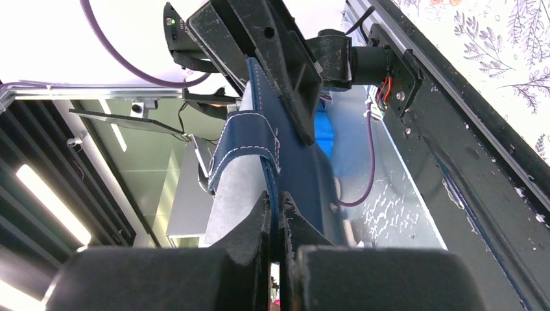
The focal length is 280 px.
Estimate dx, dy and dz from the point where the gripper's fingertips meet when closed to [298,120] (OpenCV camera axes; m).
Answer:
(0.014, -0.043, 0.028)

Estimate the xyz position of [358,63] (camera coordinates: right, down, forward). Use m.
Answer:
(0.130, -0.154, 0.451)

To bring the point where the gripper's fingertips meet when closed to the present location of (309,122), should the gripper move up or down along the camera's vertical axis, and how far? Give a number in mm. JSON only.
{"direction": "up", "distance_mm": 42}

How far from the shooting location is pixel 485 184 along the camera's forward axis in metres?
0.283

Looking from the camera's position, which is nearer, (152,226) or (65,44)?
(65,44)

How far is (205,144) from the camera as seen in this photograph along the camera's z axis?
2.536ft

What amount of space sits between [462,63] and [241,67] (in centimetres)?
26.2

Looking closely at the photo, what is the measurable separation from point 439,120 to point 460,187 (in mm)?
88

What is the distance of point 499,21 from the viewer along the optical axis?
264 millimetres

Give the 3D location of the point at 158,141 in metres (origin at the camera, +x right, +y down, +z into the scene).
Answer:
(-1.482, -0.213, 3.482)

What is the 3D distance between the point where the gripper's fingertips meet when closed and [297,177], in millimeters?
14

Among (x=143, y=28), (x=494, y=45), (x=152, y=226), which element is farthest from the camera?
(x=152, y=226)

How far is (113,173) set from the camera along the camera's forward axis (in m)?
3.257

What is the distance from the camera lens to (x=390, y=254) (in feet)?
0.108

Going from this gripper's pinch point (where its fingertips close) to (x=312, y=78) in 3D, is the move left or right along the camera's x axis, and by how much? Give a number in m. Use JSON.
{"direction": "right", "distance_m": 0.030}

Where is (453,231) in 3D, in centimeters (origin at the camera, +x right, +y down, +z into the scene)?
(20.5, 8.5, 32.5)

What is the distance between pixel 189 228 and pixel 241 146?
2.475 m

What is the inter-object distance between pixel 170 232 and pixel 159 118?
1.739m

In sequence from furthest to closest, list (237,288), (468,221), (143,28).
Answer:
(143,28) > (468,221) > (237,288)

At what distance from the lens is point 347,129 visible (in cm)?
69.1

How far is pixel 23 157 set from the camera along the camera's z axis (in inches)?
86.85

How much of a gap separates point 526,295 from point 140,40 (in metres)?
0.853

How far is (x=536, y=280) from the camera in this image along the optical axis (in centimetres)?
23.3

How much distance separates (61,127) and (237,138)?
3154mm

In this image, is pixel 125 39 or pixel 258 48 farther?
pixel 125 39

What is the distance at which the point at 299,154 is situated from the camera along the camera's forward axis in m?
0.162

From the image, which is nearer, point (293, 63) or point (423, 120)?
point (293, 63)
